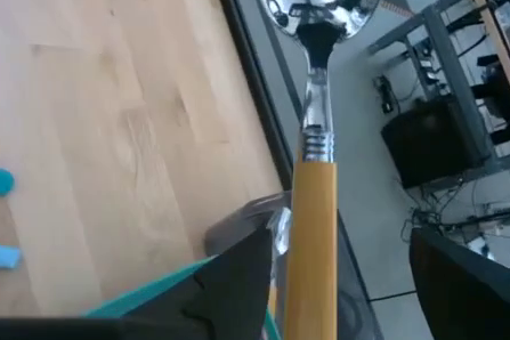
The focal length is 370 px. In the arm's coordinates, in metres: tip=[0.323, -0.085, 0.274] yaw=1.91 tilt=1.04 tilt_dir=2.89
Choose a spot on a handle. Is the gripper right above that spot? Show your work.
Handle: at (310, 291)
Spot straight below the gripper: (73, 310)
Offset right in the picture: about -0.012 m (as if seen from straight overhead; perspective puts the point's pixel right of the landing spot)
Offset up in the picture: about -0.015 m (as if seen from straight overhead; perspective puts the point's pixel above the landing spot)
Picture right, in the arm's axes = (cos(yaw), sin(yaw)) = (cos(1.91), sin(1.91)) = (-0.333, 0.943)
Picture up, in the arm's axes = (-sin(yaw), cos(yaw)) = (-0.943, -0.333)
Move = offset right * picture right + offset up * picture up = -0.012 * (-0.333, 0.943) + (-0.015) * (-0.943, -0.333) = (0.018, -0.006) m
New position = tip + move = (0.323, -0.085) + (0.018, -0.006) = (0.341, -0.091) m
Distance to move = sqrt(0.018^2 + (-0.006)^2) = 0.019 m
Lined up (within 0.02 m)? 0.019 < 0.02, so yes
